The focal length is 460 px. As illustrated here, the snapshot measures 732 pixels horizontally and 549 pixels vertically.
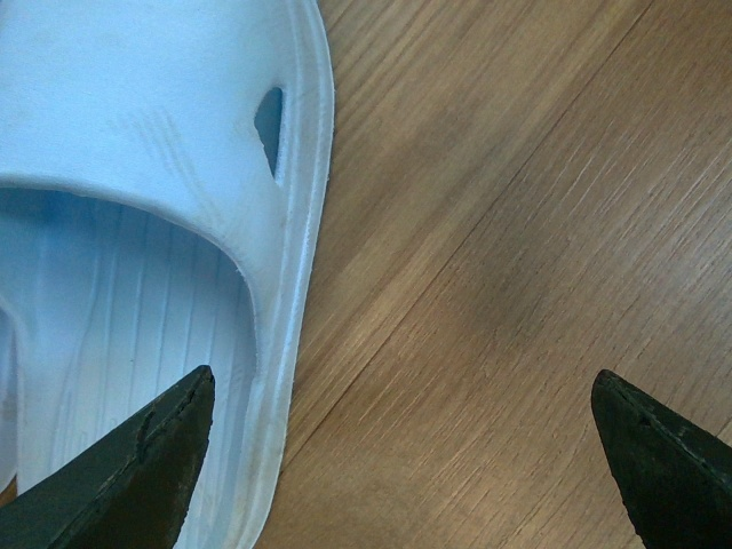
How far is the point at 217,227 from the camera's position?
104mm

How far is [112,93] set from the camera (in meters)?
0.098

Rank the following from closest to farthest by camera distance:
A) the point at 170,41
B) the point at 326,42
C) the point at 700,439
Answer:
the point at 700,439 → the point at 170,41 → the point at 326,42

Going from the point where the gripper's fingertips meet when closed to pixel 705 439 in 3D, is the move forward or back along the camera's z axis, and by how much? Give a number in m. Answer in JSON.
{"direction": "back", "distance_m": 0.024}

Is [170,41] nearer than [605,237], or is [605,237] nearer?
[170,41]

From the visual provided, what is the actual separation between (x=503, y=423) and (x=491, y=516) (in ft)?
0.106

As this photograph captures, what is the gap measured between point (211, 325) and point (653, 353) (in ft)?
0.484

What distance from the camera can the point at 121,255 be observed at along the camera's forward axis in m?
0.152

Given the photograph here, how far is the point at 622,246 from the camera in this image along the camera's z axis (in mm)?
151

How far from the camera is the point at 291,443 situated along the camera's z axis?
0.157 meters

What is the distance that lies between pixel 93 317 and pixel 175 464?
0.091 metres

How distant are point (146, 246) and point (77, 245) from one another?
0.074 feet

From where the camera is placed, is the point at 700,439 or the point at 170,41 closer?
the point at 700,439

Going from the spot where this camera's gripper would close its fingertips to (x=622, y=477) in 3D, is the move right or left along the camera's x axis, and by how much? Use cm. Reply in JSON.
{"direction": "right", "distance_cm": 4.3}

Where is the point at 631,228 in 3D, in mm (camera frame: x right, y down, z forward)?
(89, -17, 151)

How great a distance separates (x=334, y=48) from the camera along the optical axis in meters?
0.156

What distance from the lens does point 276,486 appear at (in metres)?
0.157

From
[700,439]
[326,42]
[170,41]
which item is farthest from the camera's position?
[326,42]

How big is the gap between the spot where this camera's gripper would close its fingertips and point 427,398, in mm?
60

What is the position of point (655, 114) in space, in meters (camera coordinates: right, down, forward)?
(0.097, -0.055, 0.151)

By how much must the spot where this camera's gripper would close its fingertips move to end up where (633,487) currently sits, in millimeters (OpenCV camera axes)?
(43, 17, -15)

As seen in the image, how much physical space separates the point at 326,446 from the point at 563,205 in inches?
4.53

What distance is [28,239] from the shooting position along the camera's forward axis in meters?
0.144

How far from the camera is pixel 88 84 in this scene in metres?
0.097

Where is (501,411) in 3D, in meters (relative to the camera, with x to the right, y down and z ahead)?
(0.046, 0.045, 0.154)

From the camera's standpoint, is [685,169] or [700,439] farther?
[685,169]
